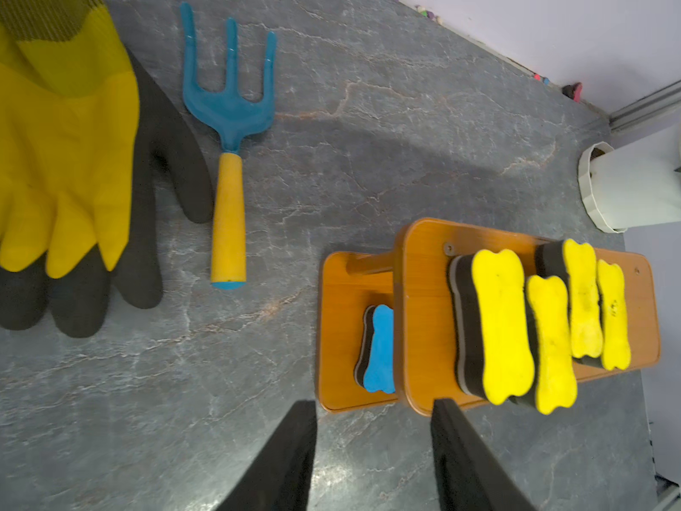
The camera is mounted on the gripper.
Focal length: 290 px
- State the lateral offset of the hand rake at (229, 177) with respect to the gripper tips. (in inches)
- Left: 4 in
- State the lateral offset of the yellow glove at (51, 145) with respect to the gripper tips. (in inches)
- Left: 8 in
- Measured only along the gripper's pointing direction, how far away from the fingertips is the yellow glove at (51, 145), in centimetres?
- Approx. 13 cm
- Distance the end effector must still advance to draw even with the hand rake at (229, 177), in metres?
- Approx. 0.17 m
